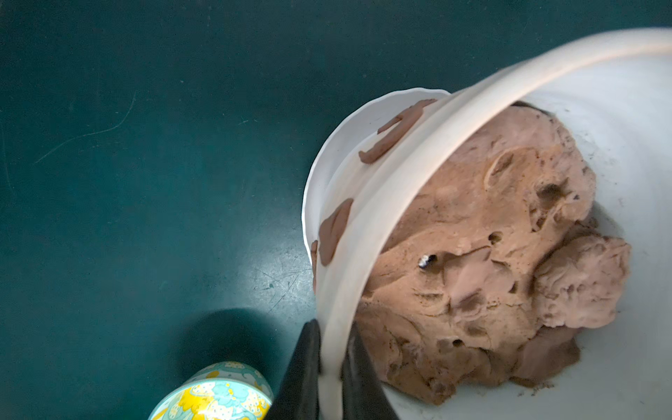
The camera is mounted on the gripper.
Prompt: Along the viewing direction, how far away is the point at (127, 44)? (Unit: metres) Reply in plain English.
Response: From the lens, the point at (127, 44) is about 0.197 m away.

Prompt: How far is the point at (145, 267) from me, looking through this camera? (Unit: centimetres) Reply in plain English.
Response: Seen from the camera, the point at (145, 267) lies at a depth of 23.6 cm.

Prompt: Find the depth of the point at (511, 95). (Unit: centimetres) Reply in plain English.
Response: In camera coordinates, the point at (511, 95) has a depth of 6.5 cm.

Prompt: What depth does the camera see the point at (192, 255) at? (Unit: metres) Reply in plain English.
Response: The camera sees the point at (192, 255) at a depth of 0.238 m.

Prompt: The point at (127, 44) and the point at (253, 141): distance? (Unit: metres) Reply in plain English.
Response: As the crow flies, the point at (127, 44) to the point at (253, 141) is 0.124 m.

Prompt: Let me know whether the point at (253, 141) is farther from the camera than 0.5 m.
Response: No

